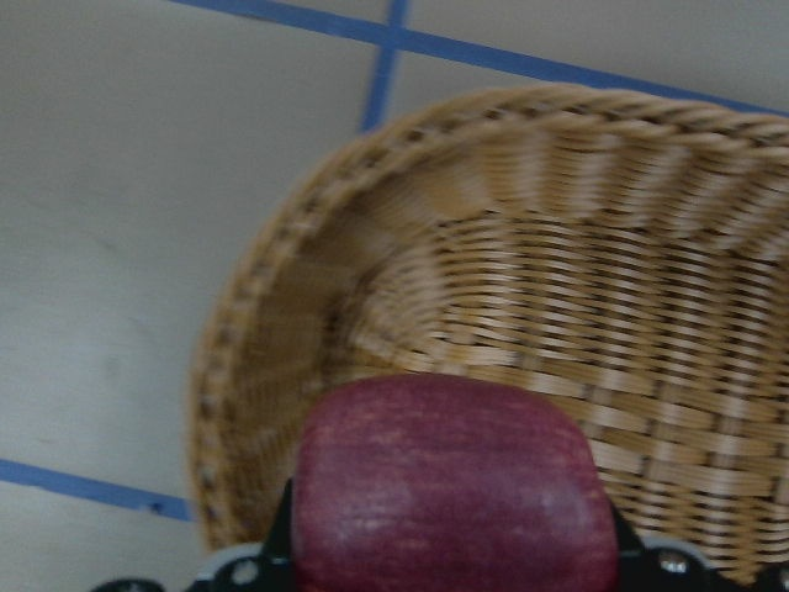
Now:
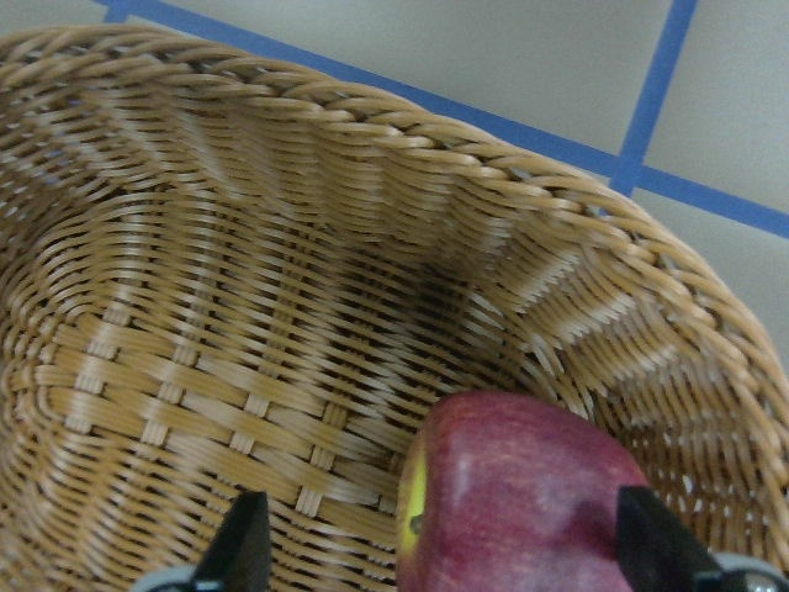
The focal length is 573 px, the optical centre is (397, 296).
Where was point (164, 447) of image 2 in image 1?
hidden
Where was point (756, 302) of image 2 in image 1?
out of view
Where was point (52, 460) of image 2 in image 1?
hidden
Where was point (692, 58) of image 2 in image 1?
out of view
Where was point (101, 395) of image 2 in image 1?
hidden
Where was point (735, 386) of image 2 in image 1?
out of view
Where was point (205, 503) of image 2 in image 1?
hidden
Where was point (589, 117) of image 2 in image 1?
out of view
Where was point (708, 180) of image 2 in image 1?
out of view
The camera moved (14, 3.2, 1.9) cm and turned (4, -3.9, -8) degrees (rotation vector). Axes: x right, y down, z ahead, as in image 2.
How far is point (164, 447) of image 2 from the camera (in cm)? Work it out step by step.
Same point in image 1: hidden, so can't triangulate
Depth by eye: about 23.1 cm
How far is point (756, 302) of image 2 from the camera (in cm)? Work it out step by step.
Same point in image 1: out of view, so can't triangulate
Depth by eye: about 23.3 cm
